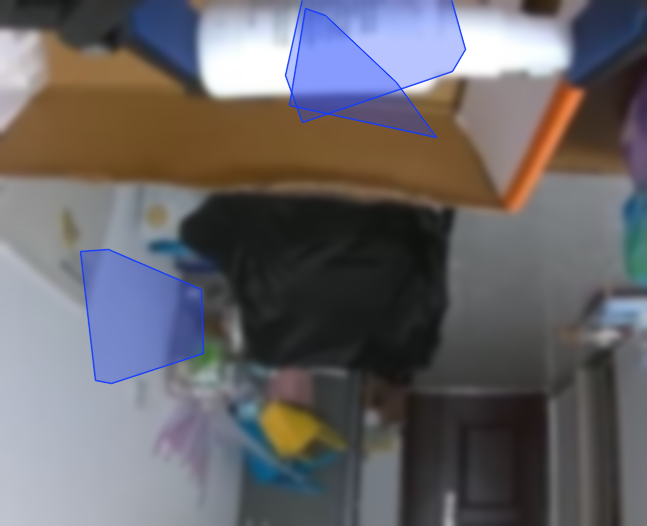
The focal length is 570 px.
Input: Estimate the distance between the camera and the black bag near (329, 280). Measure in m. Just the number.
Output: 1.35
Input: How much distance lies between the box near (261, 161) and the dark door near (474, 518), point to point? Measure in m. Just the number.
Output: 4.31
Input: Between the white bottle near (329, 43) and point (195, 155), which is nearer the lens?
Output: white bottle near (329, 43)
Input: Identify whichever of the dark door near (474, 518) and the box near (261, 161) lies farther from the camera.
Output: dark door
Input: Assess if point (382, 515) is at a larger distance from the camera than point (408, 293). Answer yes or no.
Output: Yes.
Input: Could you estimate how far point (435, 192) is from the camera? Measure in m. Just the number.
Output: 0.29
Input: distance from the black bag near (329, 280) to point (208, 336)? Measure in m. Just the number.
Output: 0.57
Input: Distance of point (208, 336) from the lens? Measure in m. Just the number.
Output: 1.74
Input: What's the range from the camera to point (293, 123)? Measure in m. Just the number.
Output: 0.32
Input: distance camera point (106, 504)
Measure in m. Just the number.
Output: 1.40
